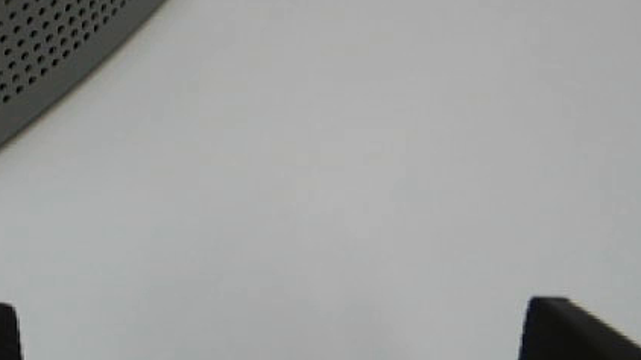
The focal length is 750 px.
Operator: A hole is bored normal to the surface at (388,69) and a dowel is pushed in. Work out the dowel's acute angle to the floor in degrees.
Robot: 90
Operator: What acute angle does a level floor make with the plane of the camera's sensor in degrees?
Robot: 40
